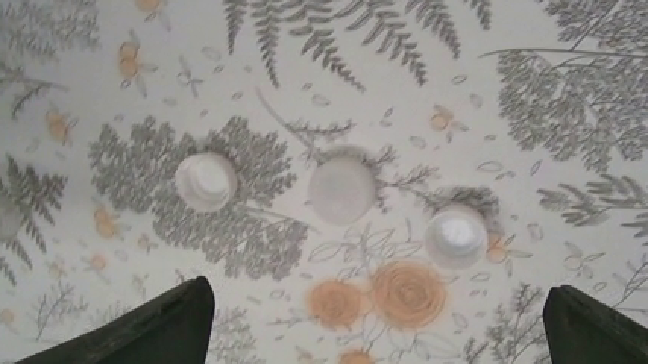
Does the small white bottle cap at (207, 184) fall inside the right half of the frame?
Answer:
no
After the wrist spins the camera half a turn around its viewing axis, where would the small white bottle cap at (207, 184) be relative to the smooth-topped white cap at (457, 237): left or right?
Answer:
right
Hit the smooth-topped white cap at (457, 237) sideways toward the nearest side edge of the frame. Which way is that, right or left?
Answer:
right
